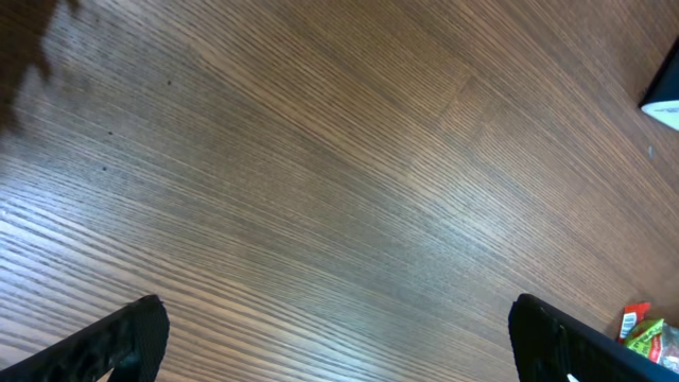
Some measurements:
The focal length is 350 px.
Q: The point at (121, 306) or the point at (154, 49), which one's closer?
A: point at (154, 49)
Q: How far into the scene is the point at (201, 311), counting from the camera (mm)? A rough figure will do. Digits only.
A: 251
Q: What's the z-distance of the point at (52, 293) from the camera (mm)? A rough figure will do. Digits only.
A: 218
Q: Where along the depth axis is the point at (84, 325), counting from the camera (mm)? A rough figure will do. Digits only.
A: 230
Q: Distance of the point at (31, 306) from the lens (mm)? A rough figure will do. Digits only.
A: 217
